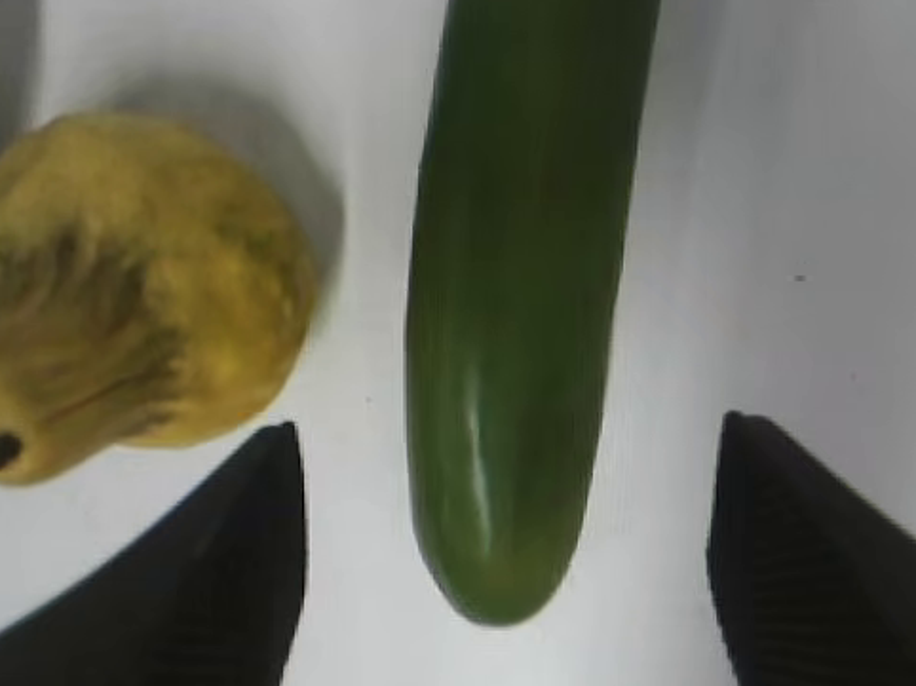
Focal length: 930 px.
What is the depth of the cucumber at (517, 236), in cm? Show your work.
Actual size ≈ 4.4 cm
Endpoints: (414, 223), (621, 251)
Size in the image = √((621 - 414)² + (251 - 223)²) = 209 px
Distance = focal length · actual size / size in the image = 930 · 4.4 / 209 = 19.6 cm
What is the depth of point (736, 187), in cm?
21.5
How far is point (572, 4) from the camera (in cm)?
17.8
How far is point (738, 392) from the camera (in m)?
0.220
